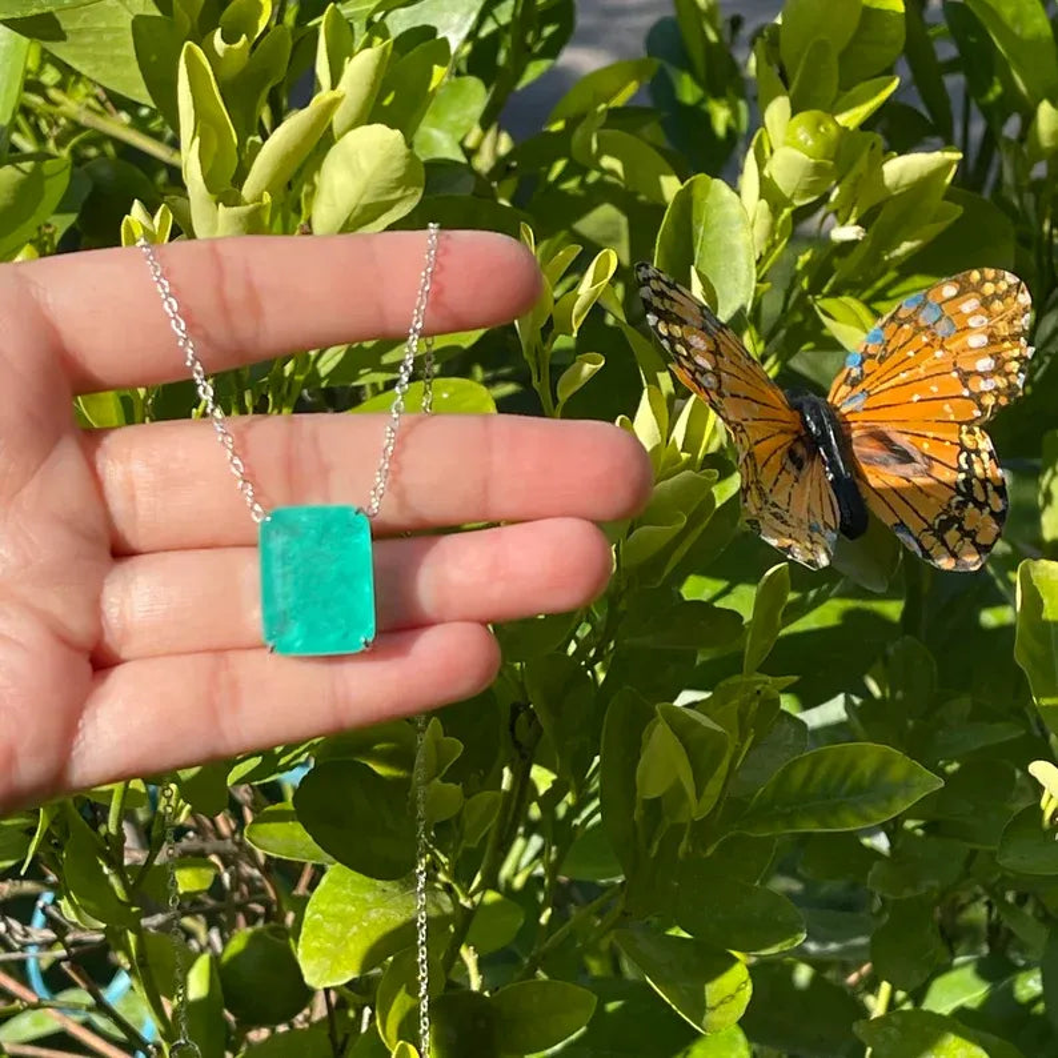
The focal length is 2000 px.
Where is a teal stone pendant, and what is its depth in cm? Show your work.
Location: (317, 580)
Edges: (313, 507), (320, 654)
Size in pixels = sqrt((320 - 313)**2 + (654 - 507)**2) = 147 px
True size ~ 2.0 cm
Depth = focal length * true size / size in pixels = 2000 * 2.0 / 147 = 27.2 cm
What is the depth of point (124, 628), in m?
0.273
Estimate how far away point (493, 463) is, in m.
0.268
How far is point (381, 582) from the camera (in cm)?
27.5
